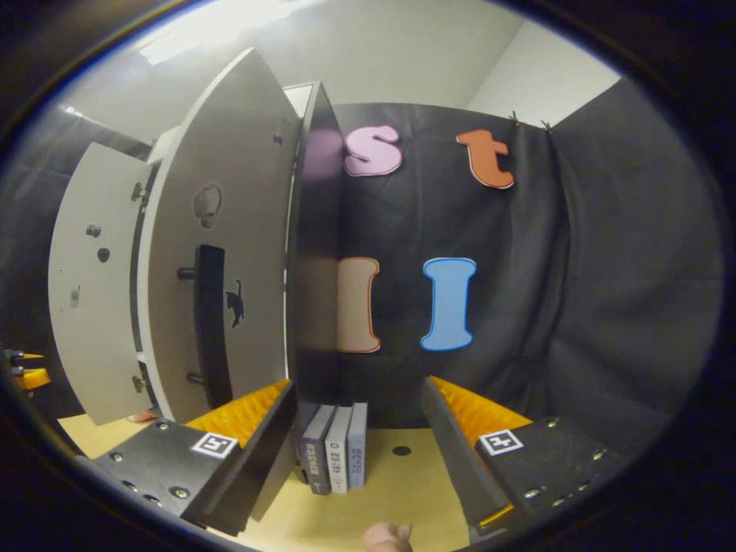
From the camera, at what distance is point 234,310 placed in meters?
0.262

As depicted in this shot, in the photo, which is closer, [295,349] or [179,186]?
[179,186]

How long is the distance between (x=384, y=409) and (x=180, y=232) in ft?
2.752

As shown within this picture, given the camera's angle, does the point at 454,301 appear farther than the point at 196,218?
Yes

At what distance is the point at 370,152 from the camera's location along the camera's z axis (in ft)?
2.392

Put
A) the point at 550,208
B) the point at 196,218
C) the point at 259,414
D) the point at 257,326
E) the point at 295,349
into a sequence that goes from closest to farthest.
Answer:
the point at 259,414
the point at 196,218
the point at 257,326
the point at 295,349
the point at 550,208

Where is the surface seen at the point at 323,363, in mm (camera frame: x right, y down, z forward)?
(-107, 243, 558)

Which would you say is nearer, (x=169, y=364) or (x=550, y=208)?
(x=169, y=364)

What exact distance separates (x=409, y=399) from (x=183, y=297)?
78.7 cm

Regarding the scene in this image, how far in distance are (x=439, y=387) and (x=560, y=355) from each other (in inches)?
33.04

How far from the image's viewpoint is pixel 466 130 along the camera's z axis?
0.709 m

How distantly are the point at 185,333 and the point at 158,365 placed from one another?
0.049 meters

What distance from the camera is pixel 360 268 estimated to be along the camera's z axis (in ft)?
2.417

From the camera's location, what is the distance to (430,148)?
0.718m

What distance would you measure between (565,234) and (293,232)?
0.897 m

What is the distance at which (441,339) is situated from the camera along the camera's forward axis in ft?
2.391

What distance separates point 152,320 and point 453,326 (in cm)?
75.0

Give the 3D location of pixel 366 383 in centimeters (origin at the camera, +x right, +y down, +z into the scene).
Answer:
(-0.1, 40.3, 74.1)

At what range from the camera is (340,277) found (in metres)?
0.741

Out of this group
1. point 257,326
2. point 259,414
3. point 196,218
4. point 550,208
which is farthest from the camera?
point 550,208

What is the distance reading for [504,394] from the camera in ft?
2.342

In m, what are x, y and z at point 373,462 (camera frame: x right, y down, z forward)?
(0.026, 0.653, 0.552)

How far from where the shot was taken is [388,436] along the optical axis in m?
0.705
